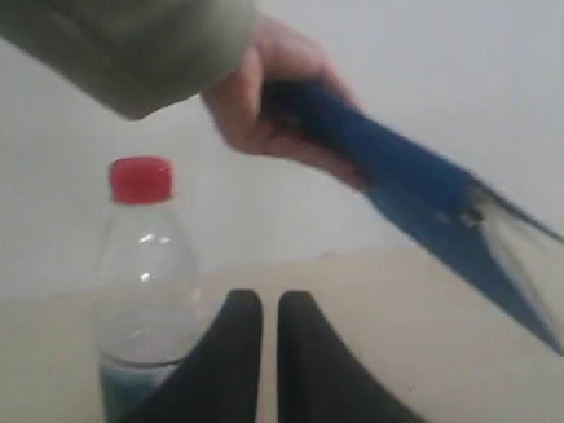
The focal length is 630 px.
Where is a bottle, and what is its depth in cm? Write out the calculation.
Position in the image: (148, 314)
Edges: (102, 291), (197, 281)
Apparent size = √((197 − 102)² + (291 − 281)²) = 96 px
True size ≈ 5.2 cm
Depth = focal length × true size / apparent size = 630 × 5.2 / 96 = 34.1 cm
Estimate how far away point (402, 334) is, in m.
0.595
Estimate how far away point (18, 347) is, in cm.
60.5
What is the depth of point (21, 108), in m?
0.624
